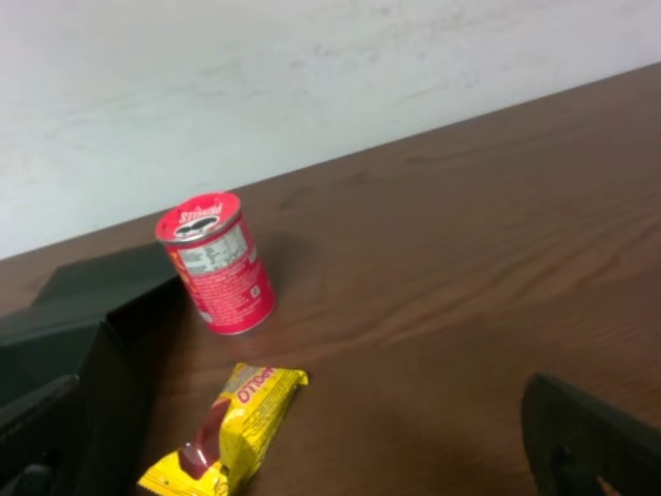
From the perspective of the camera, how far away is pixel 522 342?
30.5 cm

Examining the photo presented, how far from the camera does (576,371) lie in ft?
0.917

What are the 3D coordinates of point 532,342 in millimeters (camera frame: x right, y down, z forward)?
(132, 62, 304)

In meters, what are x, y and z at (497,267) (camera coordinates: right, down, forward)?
(0.134, 0.016, 0.371)

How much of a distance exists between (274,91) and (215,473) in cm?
46.9

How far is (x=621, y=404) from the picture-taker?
0.257 m

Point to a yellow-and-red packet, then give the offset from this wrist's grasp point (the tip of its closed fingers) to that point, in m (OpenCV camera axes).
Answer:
[230,427], offset (-0.054, 0.075, 0.174)

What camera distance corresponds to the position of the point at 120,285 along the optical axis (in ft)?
1.477

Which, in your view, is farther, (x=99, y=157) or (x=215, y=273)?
(x=99, y=157)

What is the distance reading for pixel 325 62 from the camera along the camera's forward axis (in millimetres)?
570

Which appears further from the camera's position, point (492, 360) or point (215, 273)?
point (215, 273)

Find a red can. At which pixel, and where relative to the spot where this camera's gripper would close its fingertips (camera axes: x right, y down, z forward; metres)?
(218, 265), offset (-0.080, -0.021, 0.244)

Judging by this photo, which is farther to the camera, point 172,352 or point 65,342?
point 172,352

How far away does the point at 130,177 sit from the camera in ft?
1.997

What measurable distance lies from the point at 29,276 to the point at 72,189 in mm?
136

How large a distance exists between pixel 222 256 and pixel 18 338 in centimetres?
15.7

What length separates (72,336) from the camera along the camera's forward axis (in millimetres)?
307

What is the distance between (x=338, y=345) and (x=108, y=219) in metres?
0.463

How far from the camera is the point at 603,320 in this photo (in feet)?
1.002
